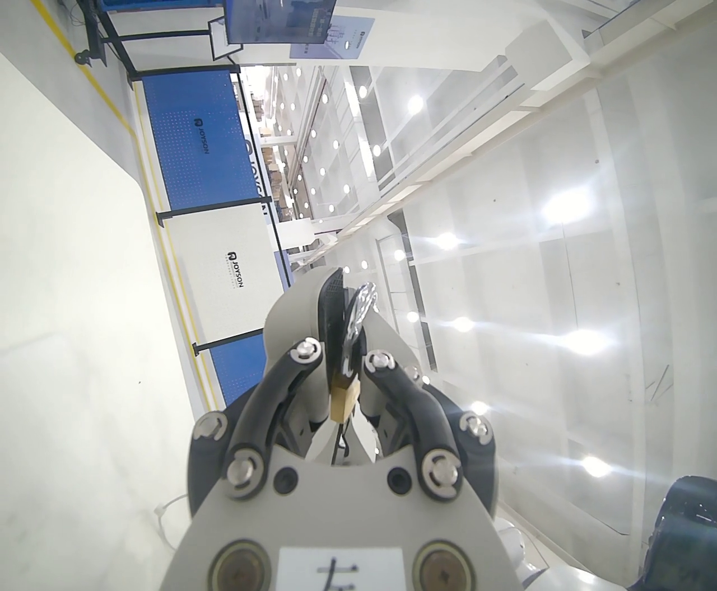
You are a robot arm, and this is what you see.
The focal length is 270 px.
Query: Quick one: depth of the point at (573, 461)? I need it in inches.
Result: ~228.4 inches.
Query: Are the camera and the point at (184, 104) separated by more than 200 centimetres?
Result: Yes.
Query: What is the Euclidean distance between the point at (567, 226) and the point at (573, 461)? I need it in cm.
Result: ~536.3 centimetres.
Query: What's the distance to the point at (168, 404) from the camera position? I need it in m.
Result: ~0.427 metres.
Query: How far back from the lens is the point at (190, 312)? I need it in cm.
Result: ~285.6 centimetres.
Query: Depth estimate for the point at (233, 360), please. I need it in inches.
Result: ~118.2 inches.
